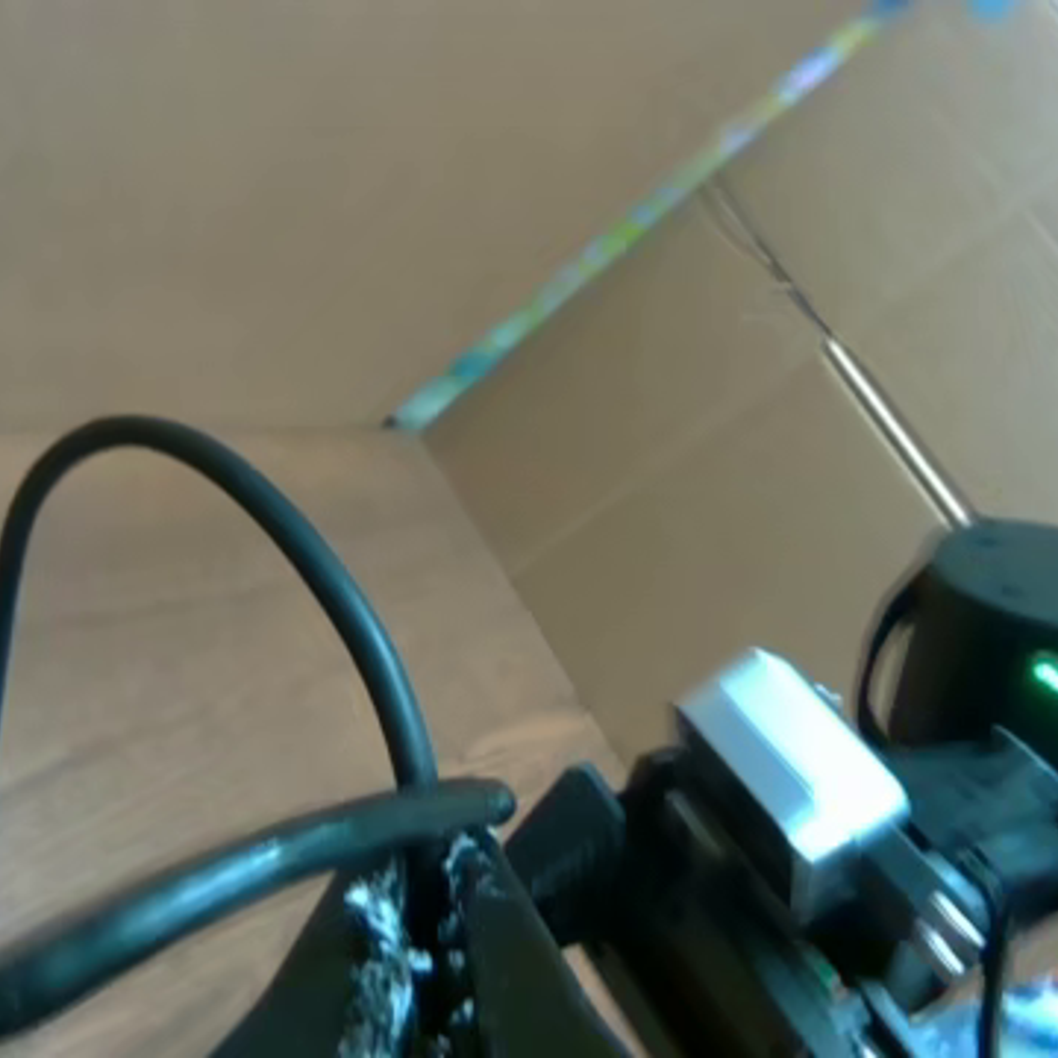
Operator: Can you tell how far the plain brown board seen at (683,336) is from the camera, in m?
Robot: Approx. 1.008 m
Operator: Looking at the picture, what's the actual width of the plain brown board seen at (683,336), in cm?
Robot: Approx. 19.9 cm
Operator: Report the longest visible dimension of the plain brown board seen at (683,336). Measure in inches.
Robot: Approx. 16.8 in
